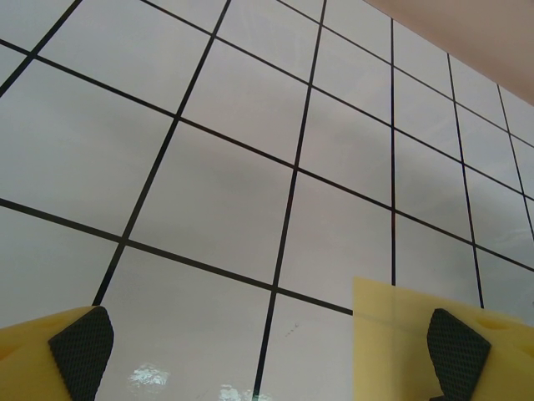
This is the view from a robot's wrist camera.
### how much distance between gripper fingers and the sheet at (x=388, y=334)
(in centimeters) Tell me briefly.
The sheet at (x=388, y=334) lies roughly 18 cm from the fingertips.

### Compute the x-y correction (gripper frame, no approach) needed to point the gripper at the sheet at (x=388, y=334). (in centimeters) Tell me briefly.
It's 9 cm right and 12 cm down.

